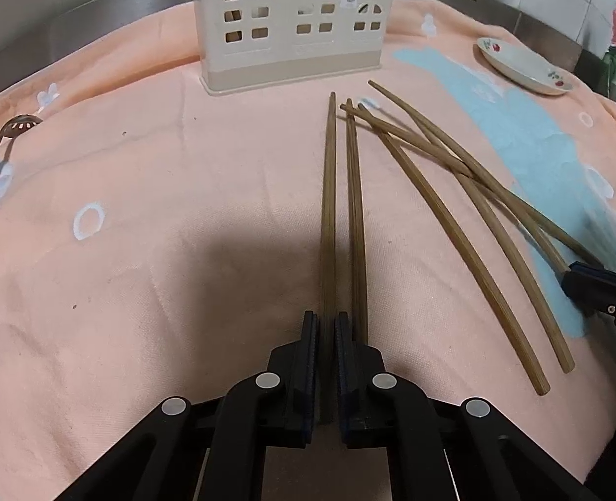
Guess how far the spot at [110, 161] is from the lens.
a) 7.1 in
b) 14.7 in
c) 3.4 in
a) 7.1 in
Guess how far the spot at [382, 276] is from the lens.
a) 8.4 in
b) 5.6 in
b) 5.6 in
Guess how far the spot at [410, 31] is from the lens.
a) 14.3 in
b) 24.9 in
a) 14.3 in
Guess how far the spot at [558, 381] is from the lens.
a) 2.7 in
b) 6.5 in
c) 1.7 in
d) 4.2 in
d) 4.2 in
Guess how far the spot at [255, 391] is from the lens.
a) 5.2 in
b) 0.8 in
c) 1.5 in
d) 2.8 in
d) 2.8 in
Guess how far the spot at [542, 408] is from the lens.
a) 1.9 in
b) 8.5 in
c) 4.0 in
c) 4.0 in
